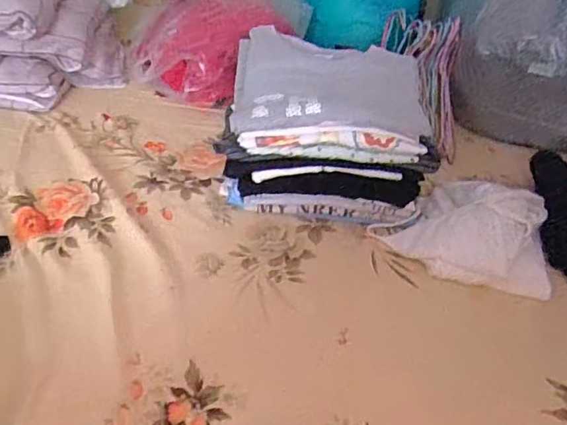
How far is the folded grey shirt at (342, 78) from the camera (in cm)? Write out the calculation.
Edges: (234, 79), (418, 84)
True size ≈ 29.2 cm
Size in pixels = √((418 - 234)² + (84 - 79)²) = 184 px
Focal length ≈ 500 px
Depth = focal length · true size / size in pixels = 500 · 29.2 / 184 = 79.3 cm
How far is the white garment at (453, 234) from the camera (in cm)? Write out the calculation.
Edges: (376, 237), (548, 274)
True size ≈ 27.2 cm
Size in pixels = √((548 - 376)² + (274 - 237)²) = 176 px
Depth = focal length · true size / size in pixels = 500 · 27.2 / 176 = 77.3 cm
